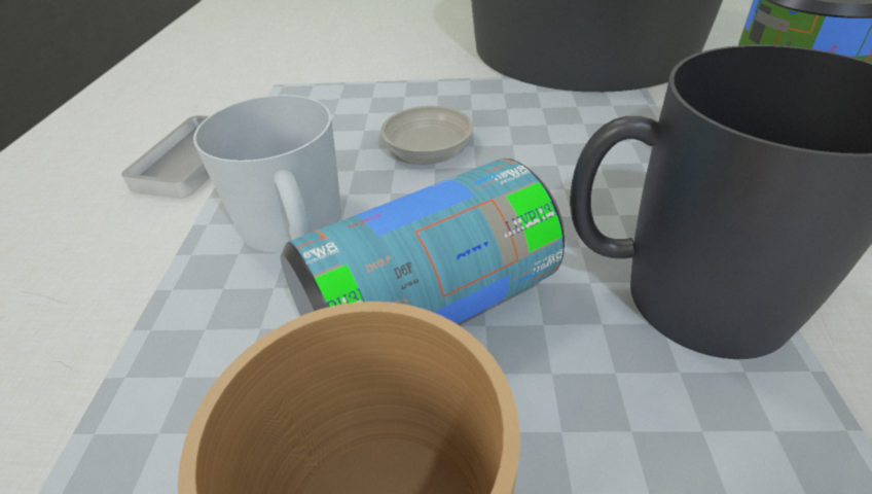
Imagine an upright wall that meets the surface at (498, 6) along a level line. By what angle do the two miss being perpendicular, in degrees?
86°.
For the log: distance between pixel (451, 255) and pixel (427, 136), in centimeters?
20.2 cm.
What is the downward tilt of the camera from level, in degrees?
42°.
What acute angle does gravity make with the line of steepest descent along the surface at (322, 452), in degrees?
11°.
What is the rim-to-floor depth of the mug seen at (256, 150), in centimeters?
6.3 cm.
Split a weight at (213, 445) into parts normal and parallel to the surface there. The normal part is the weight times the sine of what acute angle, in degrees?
0°.
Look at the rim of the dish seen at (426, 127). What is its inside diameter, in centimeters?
6.3 cm.
